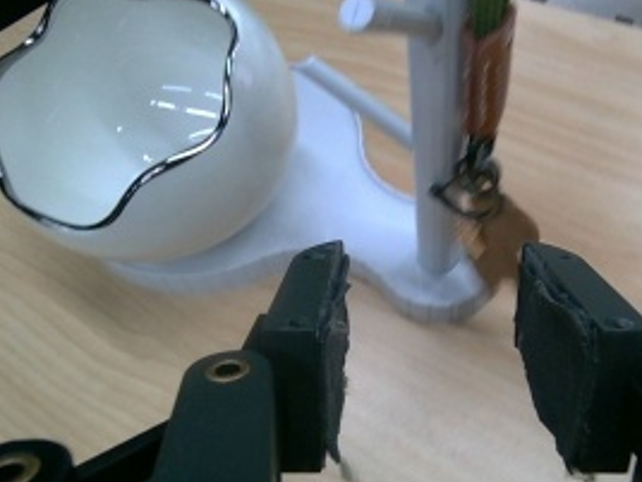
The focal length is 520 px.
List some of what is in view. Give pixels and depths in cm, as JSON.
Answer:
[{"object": "key", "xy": [475, 190], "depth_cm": 18.0}]

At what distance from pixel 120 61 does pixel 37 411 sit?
0.560 feet

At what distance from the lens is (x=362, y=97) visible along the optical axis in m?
0.184

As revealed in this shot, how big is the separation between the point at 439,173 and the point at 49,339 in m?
0.205

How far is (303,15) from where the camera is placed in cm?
39.6

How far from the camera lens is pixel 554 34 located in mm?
340

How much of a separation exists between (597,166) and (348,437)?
0.194 metres

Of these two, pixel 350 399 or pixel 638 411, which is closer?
pixel 638 411

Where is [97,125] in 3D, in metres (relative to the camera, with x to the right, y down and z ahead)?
(-0.116, -0.060, 0.292)

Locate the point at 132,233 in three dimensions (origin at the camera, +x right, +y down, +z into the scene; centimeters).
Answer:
(-7.0, -0.3, 20.9)

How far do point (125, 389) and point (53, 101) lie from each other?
144 millimetres

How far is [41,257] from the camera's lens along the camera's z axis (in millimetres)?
302

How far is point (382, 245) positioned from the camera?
0.249 m

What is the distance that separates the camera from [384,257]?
245mm

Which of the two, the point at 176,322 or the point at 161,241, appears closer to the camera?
the point at 161,241

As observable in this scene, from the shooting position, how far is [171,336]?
257 mm

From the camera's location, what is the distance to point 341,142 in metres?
0.295

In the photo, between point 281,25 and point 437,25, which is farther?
point 281,25
